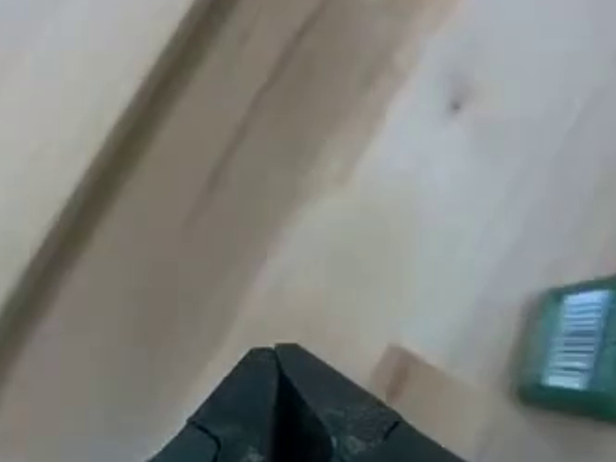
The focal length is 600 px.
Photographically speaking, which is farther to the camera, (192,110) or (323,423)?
(192,110)

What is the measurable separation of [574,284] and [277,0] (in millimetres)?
154

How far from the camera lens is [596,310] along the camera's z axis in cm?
18.9

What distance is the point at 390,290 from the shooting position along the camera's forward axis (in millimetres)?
230

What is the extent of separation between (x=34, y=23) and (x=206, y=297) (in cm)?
11.4

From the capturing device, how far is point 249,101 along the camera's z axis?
0.241 m

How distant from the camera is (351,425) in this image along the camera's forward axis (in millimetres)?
73

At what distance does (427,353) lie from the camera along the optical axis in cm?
22.7

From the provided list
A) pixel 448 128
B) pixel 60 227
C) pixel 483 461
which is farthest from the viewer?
pixel 448 128

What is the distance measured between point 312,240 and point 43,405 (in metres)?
0.121

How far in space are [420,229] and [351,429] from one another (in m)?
0.168

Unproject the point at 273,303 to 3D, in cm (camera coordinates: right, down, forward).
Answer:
(-1.3, 2.7, 22.7)

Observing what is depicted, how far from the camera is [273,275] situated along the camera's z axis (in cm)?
22.9

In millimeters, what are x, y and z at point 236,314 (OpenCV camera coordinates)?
(-27, 32, 225)

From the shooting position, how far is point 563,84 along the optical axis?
9.82 inches

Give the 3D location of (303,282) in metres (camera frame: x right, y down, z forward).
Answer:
(-0.002, 0.020, 0.229)

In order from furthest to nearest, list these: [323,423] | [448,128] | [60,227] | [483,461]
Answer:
[448,128]
[483,461]
[60,227]
[323,423]

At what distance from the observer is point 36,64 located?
0.192 metres

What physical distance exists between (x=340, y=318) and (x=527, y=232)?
0.249 feet

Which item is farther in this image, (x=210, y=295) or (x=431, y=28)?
(x=431, y=28)

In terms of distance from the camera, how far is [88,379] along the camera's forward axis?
0.217 meters

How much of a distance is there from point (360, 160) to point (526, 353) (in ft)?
0.304
